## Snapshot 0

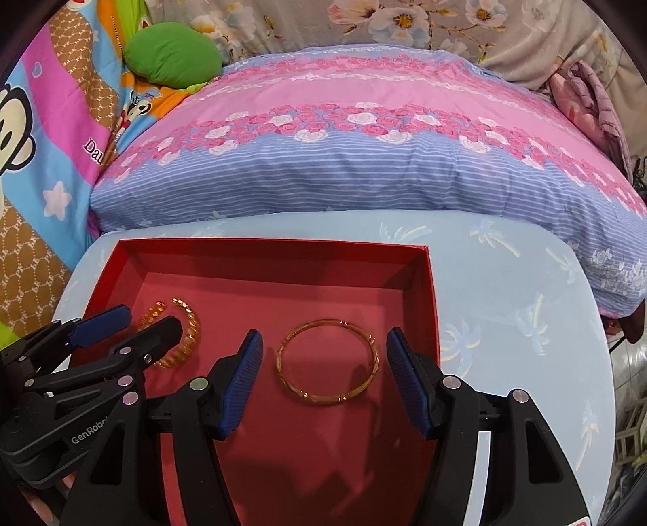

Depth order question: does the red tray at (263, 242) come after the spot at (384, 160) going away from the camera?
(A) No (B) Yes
A
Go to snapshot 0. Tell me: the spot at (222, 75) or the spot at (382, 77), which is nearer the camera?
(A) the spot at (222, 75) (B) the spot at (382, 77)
B
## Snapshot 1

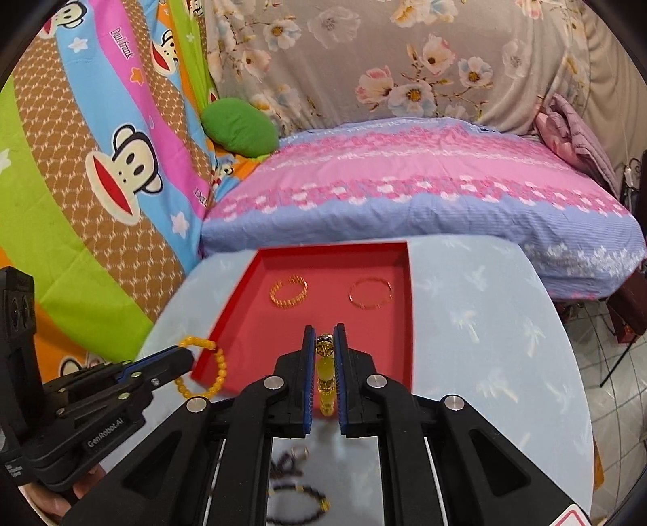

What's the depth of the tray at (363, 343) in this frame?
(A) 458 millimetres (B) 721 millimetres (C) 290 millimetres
C
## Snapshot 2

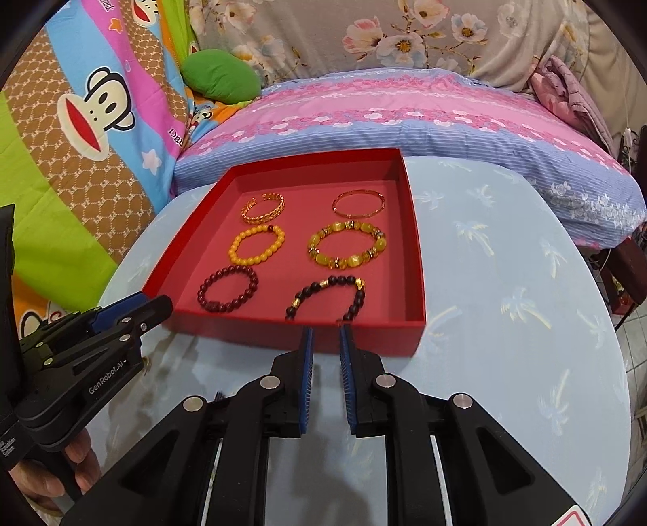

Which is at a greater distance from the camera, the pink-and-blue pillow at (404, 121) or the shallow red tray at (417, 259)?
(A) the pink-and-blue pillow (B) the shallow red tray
A
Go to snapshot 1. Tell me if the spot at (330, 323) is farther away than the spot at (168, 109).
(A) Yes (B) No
B
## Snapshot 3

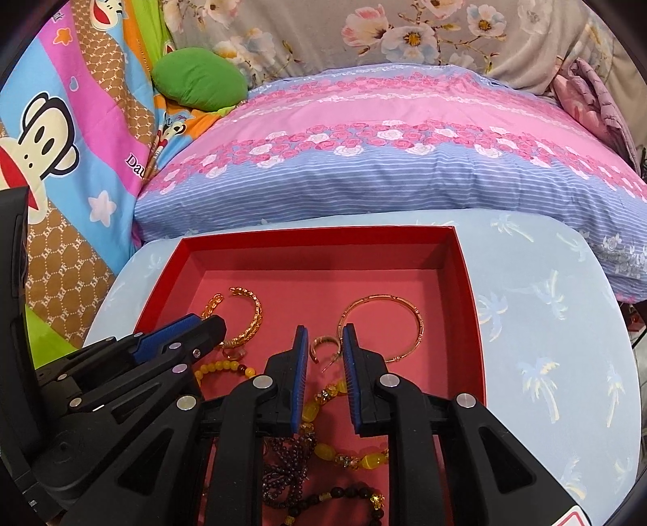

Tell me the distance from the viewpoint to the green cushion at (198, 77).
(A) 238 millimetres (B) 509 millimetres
B
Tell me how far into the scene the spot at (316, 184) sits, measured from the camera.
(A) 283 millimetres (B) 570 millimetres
A
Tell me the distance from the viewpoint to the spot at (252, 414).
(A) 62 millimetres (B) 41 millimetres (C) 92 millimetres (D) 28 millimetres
A
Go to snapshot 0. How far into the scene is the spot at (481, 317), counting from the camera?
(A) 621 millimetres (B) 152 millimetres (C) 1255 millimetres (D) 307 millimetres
B
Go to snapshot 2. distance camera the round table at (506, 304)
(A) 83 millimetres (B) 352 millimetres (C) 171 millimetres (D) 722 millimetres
C
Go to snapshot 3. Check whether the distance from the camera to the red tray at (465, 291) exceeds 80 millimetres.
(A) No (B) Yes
B
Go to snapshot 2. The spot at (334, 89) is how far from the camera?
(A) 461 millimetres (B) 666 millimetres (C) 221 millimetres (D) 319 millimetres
B
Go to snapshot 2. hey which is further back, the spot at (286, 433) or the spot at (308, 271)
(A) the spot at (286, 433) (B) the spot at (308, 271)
B
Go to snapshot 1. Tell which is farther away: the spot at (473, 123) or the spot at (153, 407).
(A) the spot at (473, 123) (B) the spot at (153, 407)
A
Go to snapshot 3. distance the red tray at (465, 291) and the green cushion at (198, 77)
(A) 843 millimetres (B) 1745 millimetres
A
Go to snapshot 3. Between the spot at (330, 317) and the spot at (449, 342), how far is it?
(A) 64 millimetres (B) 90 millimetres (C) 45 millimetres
B
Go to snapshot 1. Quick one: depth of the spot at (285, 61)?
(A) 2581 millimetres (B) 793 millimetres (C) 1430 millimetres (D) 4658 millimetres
B
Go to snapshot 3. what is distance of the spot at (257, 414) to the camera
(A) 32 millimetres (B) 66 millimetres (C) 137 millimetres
B
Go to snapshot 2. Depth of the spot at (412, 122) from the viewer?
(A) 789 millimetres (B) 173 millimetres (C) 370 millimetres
C
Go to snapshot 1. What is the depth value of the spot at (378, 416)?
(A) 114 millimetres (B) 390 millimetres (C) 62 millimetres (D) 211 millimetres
C
